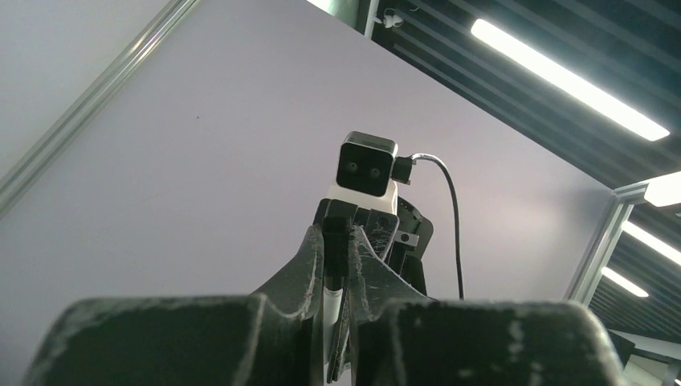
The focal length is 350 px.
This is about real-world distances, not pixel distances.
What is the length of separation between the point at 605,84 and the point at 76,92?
7.517 feet

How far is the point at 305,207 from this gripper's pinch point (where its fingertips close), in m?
0.554

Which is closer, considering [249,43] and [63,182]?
[63,182]

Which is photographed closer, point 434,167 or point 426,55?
point 434,167

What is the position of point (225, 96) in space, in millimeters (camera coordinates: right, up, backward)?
(-250, 208, -737)

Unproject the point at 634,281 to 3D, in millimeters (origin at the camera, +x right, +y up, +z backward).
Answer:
(2886, -857, -3379)

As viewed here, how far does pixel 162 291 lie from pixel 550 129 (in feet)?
8.122

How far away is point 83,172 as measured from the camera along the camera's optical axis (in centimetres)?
67.6

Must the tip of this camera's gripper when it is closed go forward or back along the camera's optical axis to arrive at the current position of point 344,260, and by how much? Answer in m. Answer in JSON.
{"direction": "back", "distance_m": 0.040}

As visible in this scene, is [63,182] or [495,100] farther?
[495,100]

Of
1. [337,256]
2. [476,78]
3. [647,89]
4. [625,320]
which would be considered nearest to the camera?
[337,256]

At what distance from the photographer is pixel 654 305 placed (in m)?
3.472

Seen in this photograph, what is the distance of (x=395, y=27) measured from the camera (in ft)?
7.845

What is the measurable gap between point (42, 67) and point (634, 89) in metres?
2.362

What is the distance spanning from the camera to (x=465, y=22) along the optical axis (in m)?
2.046

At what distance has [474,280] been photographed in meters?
0.693

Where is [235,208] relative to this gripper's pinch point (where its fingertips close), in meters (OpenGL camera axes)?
(-0.211, -0.011, -0.538)

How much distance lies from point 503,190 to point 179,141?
690mm

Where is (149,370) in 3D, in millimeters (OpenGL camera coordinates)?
(-17, -16, -30)

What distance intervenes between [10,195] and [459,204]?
34.39 inches

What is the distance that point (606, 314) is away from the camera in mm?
4112

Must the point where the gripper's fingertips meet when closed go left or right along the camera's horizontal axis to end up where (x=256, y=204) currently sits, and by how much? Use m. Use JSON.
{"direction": "left", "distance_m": 0.170}

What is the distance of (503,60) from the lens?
2098 millimetres

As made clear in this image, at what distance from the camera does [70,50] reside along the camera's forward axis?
622 millimetres

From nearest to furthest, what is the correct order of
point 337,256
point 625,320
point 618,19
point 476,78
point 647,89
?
1. point 337,256
2. point 618,19
3. point 647,89
4. point 476,78
5. point 625,320

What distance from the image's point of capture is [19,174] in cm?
64.4

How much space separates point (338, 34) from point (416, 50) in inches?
74.15
